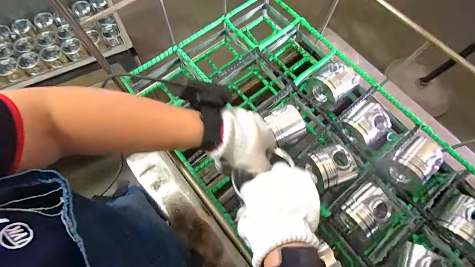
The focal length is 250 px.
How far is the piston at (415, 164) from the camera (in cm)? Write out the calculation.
Opposite edges: (395, 181), (434, 142)
True size ≈ 12.8 cm
Size in the image = sqrt((434 - 395)^2 + (181 - 142)^2) = 55 px
Distance = focal length * true size / size in the image = 250 * 12.8 / 55 = 58.2 cm
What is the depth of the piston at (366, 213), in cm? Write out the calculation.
Opposite edges: (346, 230), (385, 194)
True size ≈ 11.6 cm
Size in the image = sqrt((385 - 346)^2 + (230 - 194)^2) = 53 px
Distance = focal length * true size / size in the image = 250 * 11.6 / 53 = 54.7 cm
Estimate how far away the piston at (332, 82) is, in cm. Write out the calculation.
Opposite edges: (351, 67), (316, 104)
True size ≈ 13.4 cm
Size in the image = sqrt((351 - 316)^2 + (104 - 67)^2) = 51 px
Distance = focal length * true size / size in the image = 250 * 13.4 / 51 = 65.7 cm
